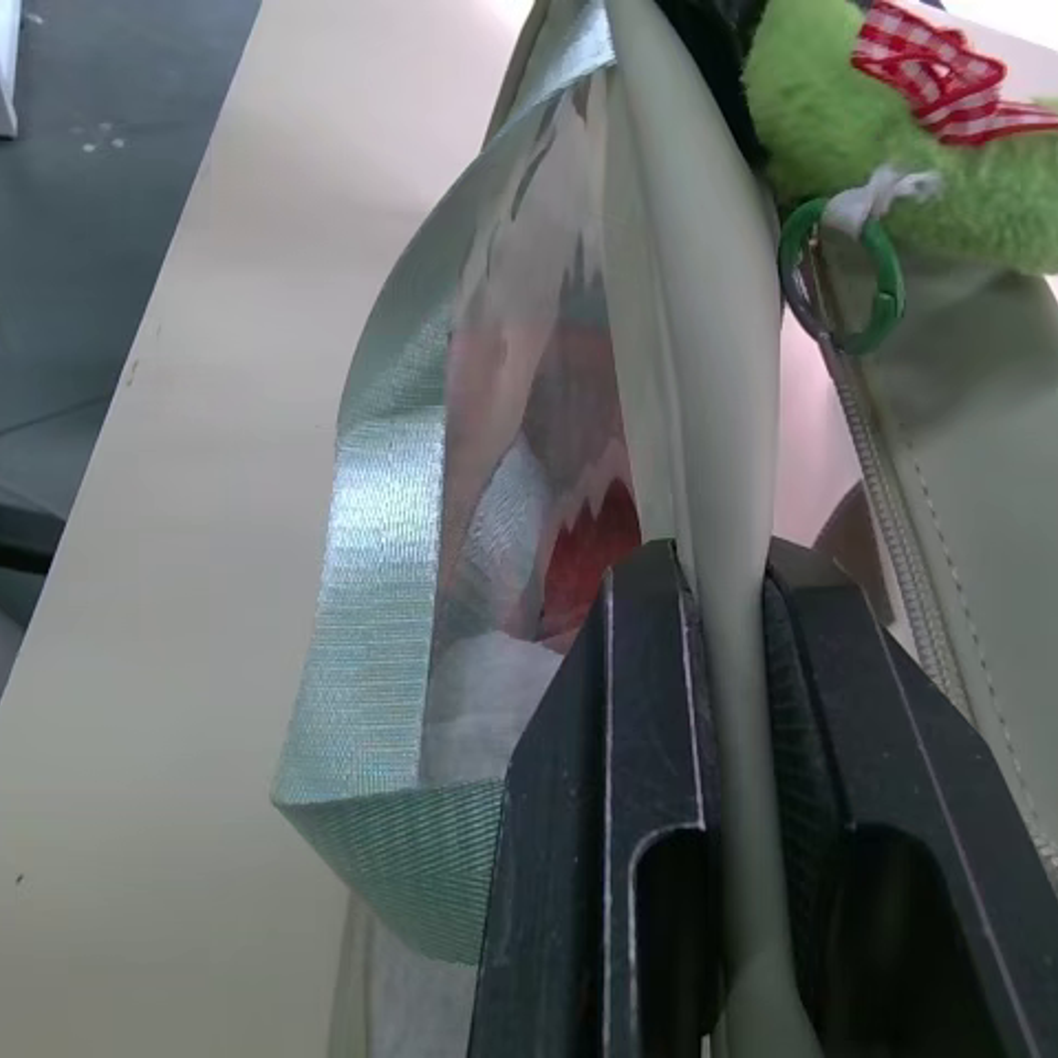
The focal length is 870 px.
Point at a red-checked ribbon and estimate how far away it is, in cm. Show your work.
Pixel: (948, 82)
Opposite edges: (933, 130), (985, 56)
Size in pixels = √((985 − 933)² + (130 − 56)²) = 90 px
Actual size ≈ 1.3 cm
Distance from the camera = focal length × actual size / size in pixels = 870 × 1.3 / 90 = 12.6 cm
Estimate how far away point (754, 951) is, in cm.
6.5
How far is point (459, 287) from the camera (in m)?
0.164
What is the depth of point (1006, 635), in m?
0.105
